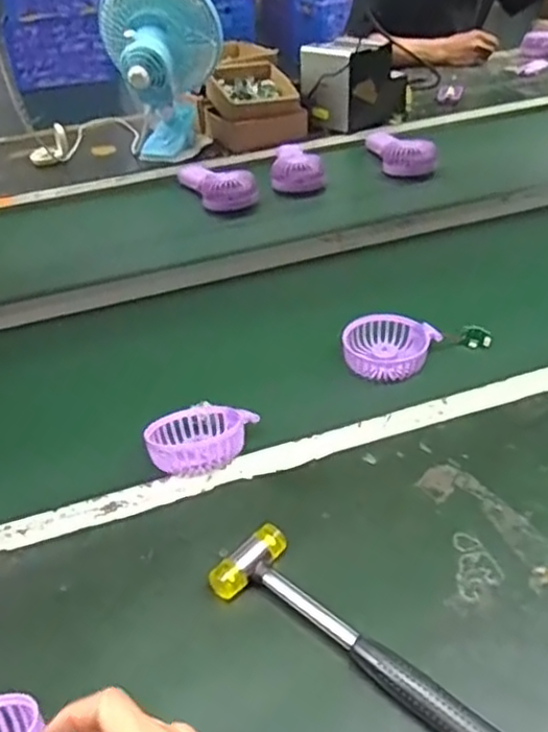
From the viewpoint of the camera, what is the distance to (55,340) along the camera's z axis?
2.657 feet

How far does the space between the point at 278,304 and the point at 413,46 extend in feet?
3.649

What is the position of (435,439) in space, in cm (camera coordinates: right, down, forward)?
(14.3, 6.5, 62.6)

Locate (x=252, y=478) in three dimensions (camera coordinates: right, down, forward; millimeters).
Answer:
(-19, 97, 597)

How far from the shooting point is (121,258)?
1058mm

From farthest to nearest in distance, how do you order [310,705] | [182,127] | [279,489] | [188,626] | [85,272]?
[182,127] > [85,272] > [279,489] > [188,626] > [310,705]

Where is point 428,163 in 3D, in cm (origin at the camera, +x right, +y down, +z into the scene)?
(24.8, -32.6, 115.6)

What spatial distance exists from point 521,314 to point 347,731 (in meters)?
0.534

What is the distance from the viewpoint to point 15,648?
1.521 feet

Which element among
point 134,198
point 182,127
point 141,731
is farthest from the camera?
point 182,127

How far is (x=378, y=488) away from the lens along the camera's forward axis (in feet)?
1.911

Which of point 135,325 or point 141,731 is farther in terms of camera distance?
point 135,325

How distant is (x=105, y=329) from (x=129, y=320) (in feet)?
0.102

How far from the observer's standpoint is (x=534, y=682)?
449mm

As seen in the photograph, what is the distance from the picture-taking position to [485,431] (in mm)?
633

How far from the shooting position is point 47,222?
1.112 m

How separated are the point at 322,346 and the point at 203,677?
1.289 feet

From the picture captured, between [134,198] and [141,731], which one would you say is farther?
[134,198]

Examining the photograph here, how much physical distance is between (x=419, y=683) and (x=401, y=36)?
1.565 m

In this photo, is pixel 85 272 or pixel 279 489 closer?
pixel 279 489

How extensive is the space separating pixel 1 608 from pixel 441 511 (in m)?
0.340

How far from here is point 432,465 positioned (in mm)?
600

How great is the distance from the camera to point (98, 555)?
52.7 cm
